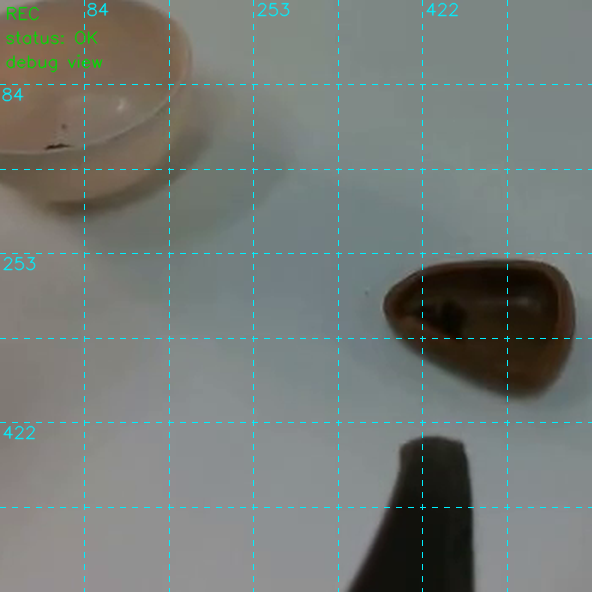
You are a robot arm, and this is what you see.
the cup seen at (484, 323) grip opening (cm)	8.9
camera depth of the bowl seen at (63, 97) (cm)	65.5
